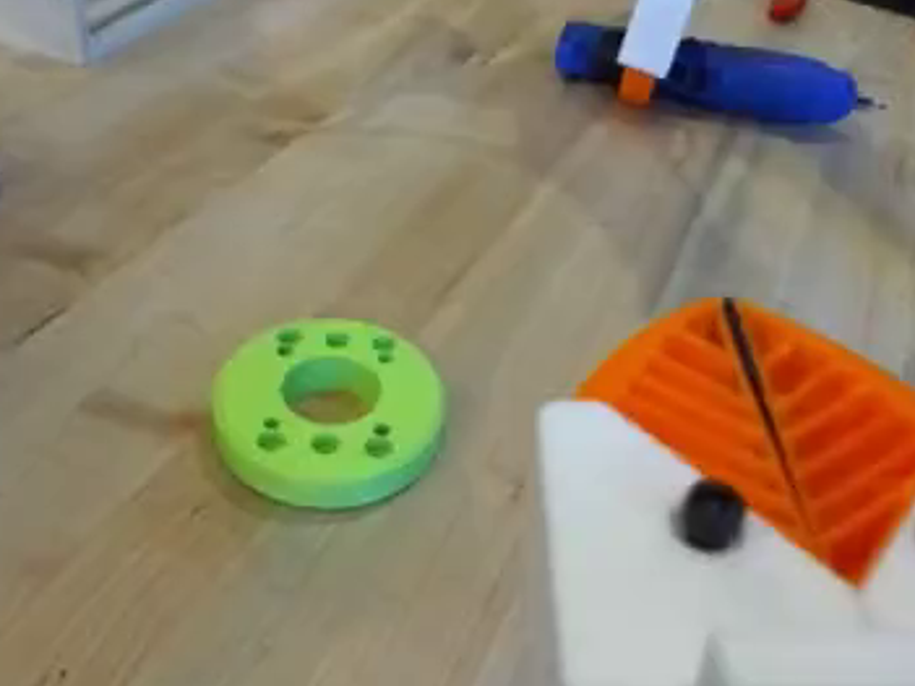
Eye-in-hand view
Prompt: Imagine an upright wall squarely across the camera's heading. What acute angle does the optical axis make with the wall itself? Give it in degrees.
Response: 49 deg

